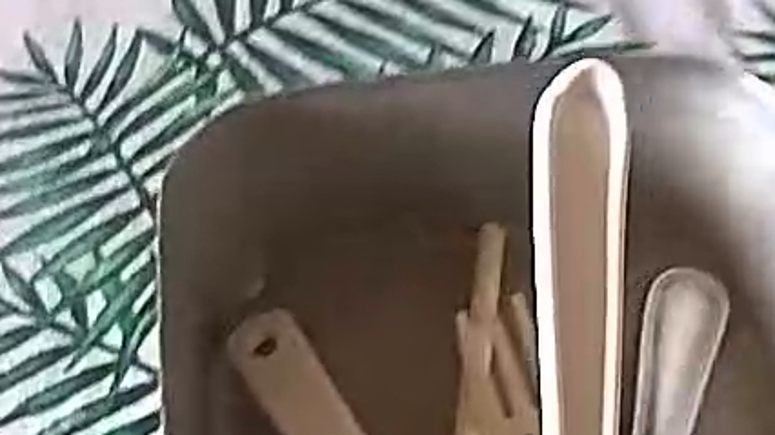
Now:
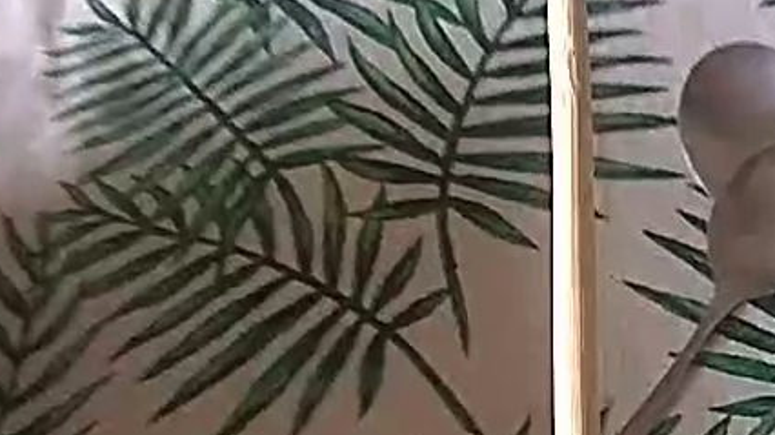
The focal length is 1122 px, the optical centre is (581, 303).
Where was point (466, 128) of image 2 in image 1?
out of view
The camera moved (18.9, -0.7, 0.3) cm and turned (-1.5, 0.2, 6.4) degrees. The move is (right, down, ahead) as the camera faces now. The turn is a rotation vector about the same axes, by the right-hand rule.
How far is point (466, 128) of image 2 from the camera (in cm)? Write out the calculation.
In image 1: out of view, so can't triangulate
Depth by eye: about 28.9 cm
